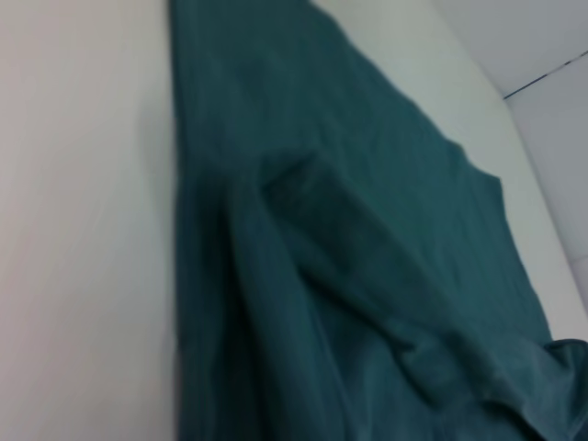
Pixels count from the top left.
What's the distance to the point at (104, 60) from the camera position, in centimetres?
24.4 centimetres.
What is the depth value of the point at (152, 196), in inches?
9.1 inches.
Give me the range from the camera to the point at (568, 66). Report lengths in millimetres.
1068 millimetres.
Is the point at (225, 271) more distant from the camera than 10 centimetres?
Yes.
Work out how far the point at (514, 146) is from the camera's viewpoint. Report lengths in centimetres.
99.2 centimetres.
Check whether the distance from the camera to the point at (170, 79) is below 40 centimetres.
Yes.
